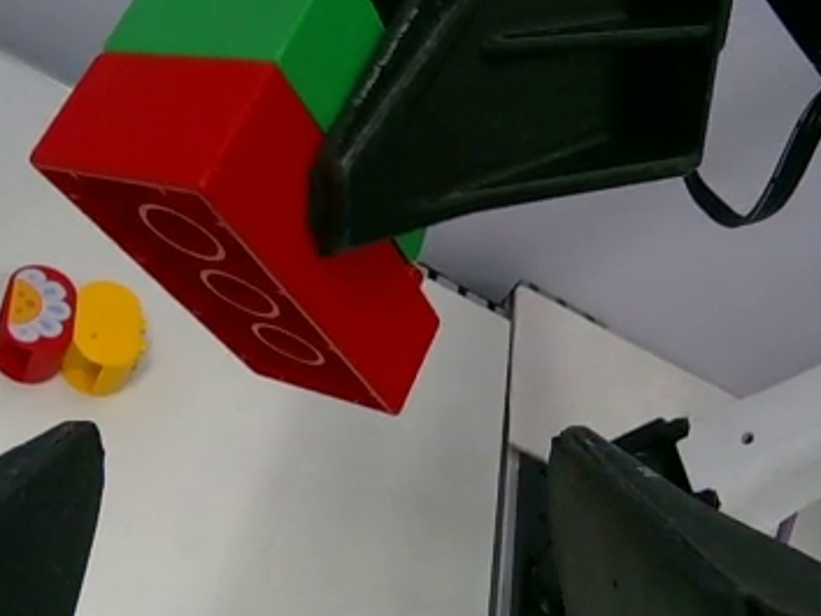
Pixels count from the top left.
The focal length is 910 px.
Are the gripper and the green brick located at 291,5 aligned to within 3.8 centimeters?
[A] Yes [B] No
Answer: [B] No
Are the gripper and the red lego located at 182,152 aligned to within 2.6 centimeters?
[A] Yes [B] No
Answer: [B] No
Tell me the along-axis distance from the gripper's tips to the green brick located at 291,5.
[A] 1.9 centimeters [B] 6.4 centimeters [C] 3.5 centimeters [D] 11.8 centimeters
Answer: [A] 1.9 centimeters
